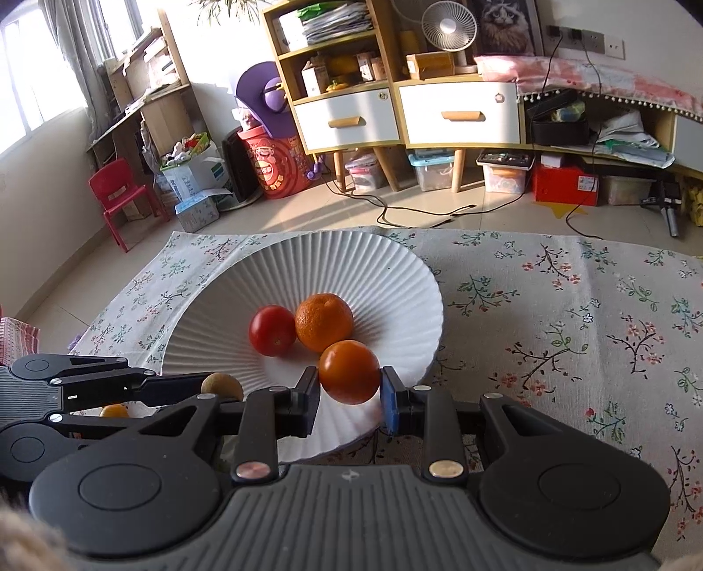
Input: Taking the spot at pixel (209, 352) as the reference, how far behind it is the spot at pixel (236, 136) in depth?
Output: 97.0 centimetres
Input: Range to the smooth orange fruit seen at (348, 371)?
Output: 13.2 centimetres
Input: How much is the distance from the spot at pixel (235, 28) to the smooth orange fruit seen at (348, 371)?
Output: 160.4 centimetres
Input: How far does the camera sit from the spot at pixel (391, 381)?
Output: 11.7 centimetres
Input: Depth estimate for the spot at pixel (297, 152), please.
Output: 126.0 centimetres
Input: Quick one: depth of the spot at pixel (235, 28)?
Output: 101.8 centimetres
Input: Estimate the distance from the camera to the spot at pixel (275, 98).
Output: 103.3 centimetres
